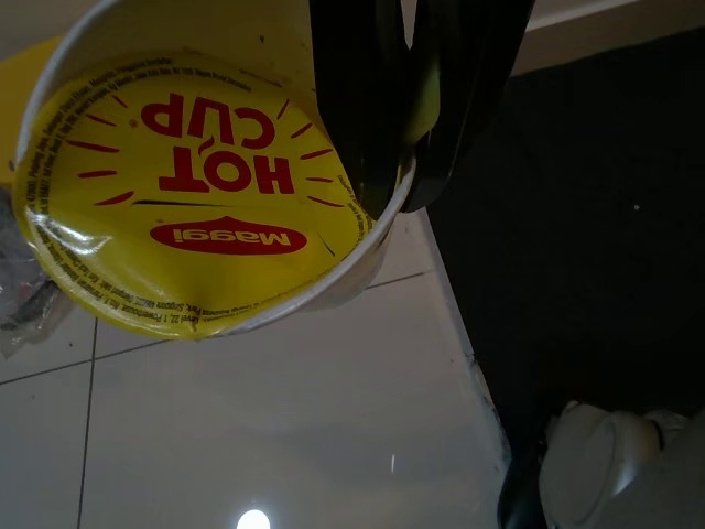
### How much farther into the scene does the surface at x=513, y=366 lie than the surface at x=129, y=189?
436 mm

### Give a pixel on a noodle cup, and its distance along the optical axis in mm. (Use "not visible" if it's out of view.)
x=198, y=198, 117 mm

### Does the surface at x=628, y=457 sit beyond the 400 mm mark from the camera? Return a boolean.
false

